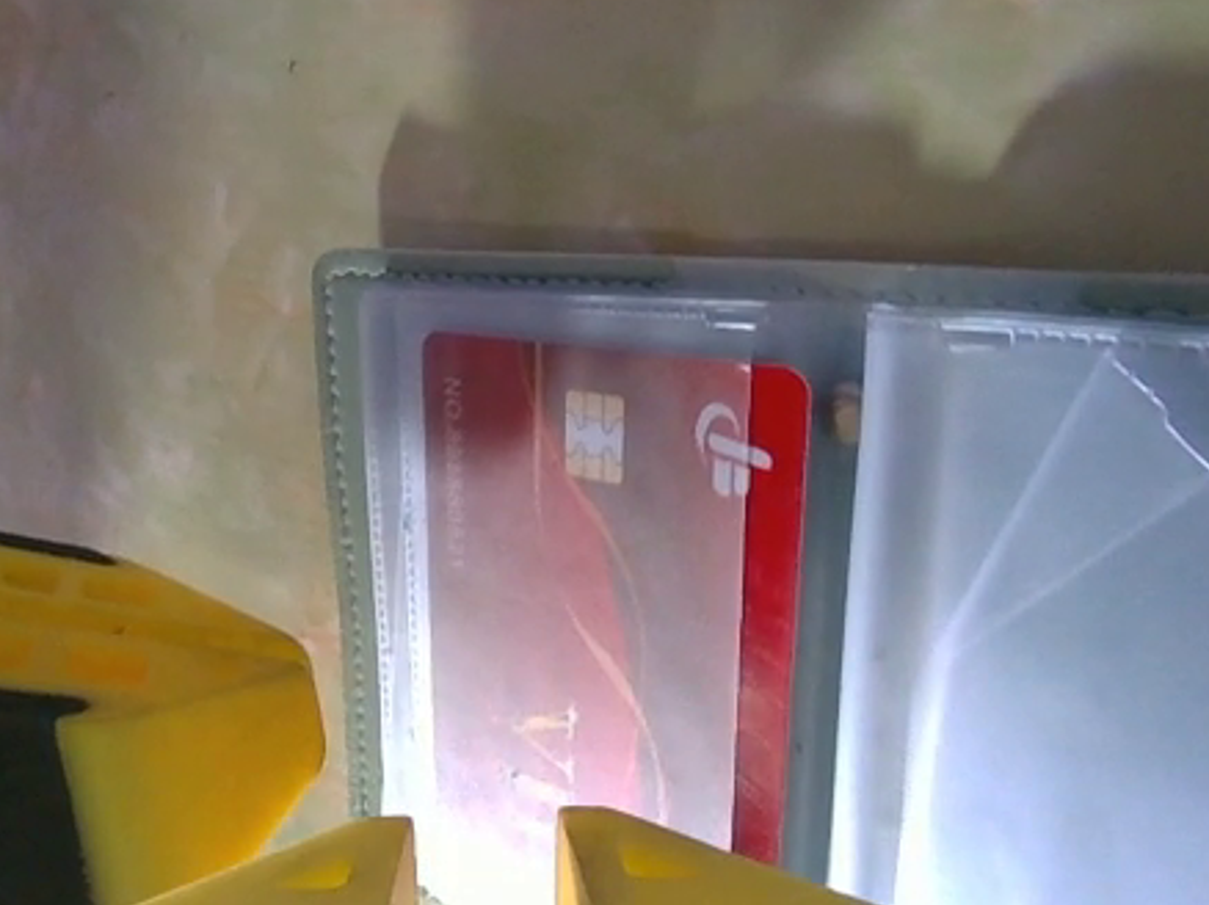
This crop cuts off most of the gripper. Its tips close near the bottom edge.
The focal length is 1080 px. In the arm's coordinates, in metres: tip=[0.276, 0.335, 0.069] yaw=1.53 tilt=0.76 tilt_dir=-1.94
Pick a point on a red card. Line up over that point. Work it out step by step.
Red card: pixel (614, 489)
Where the gripper would land: (738, 691)
Gap right in the image ≈ -0.016 m
Gap up in the image ≈ 0.022 m
Image right, in the arm's axes = (cos(yaw), sin(yaw)) = (cos(1.53), sin(1.53)) = (0.041, 0.999)
Image up, in the arm's axes = (-sin(yaw), cos(yaw)) = (-0.999, 0.041)
Move = gap right × image right + gap up × image up = -0.016 × (0.041, 0.999) + 0.022 × (-0.999, 0.041) = (-0.023, -0.015) m
Goal = tip + move = (0.276, 0.335) + (-0.023, -0.015) = (0.253, 0.320) m
Length of the move = √((-0.023)² + (-0.015)²) = 0.027 m
Lined up already (within 0.02 m)? 0.027 ≥ 0.02, so no
